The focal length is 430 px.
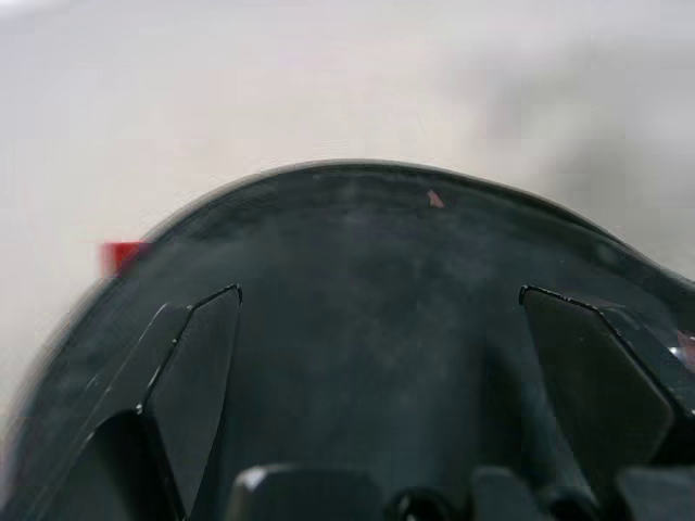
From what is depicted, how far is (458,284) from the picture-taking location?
5.72 inches

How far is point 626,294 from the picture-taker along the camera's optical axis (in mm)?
144

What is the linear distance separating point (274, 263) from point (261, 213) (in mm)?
18

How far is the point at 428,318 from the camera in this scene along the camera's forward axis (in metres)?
0.14

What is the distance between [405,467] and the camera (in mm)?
103

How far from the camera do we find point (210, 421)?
0.08 m

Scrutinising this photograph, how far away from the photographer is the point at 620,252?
0.505 ft

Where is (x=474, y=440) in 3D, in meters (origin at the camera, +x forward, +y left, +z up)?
(0.109, -0.032, -0.045)

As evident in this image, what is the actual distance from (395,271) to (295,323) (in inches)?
1.52

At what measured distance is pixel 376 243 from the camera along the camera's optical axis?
0.15 m

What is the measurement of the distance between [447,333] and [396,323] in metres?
0.02

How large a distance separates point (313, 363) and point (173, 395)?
6.3cm

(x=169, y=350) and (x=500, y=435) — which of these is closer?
(x=169, y=350)

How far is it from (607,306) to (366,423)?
65mm

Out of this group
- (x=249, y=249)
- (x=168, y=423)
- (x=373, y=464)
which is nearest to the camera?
(x=168, y=423)

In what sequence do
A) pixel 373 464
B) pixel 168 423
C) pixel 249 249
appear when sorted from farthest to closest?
pixel 249 249 → pixel 373 464 → pixel 168 423

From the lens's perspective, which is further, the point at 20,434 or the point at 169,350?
the point at 20,434

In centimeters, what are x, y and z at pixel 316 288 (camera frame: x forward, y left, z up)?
(14.1, 1.1, -0.8)

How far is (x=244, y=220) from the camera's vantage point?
14.5 centimetres

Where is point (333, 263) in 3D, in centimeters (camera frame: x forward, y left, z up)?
(14.5, 0.5, 0.0)

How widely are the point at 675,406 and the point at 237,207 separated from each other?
0.411ft

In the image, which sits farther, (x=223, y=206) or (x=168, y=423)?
(x=223, y=206)

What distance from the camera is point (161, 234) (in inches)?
5.66
